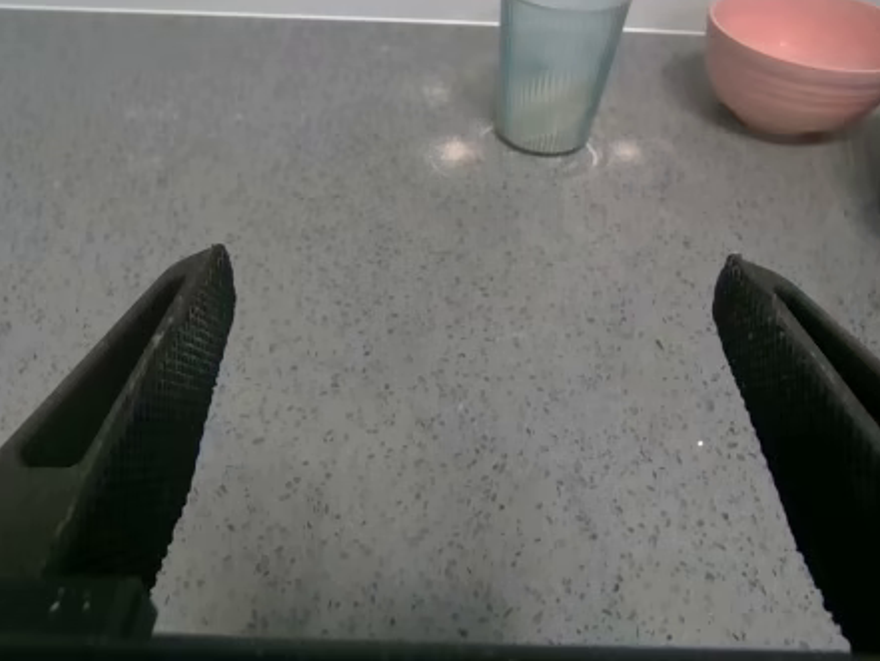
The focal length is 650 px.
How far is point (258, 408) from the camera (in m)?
0.31
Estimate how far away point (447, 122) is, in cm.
49.9
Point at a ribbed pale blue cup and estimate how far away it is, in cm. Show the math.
Location: (551, 82)
Edge pixels: (502, 56), (612, 61)
Apparent size = √((612 − 502)² + (61 − 56)²) = 110 px
Actual size ≈ 7.1 cm
Distance = focal length × actual size / apparent size = 650 × 7.1 / 110 = 42.0 cm
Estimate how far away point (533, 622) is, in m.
0.24
